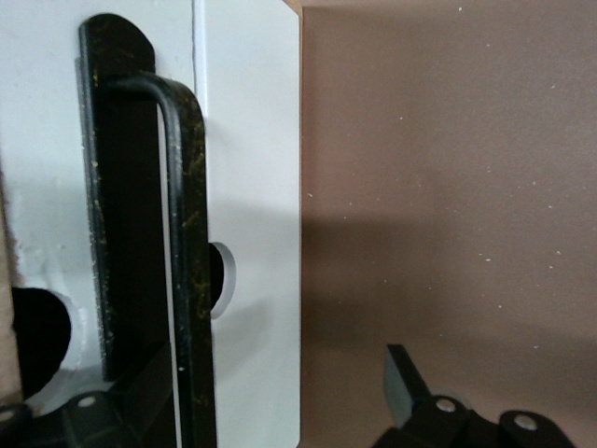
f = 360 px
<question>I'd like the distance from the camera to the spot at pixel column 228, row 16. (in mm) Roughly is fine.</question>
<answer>180 millimeters</answer>
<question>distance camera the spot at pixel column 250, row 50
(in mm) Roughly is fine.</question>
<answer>200 millimeters</answer>
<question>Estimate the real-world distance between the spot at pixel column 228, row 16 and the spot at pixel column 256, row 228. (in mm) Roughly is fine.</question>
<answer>115 millimeters</answer>
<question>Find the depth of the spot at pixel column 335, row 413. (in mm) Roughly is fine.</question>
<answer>290 millimeters</answer>
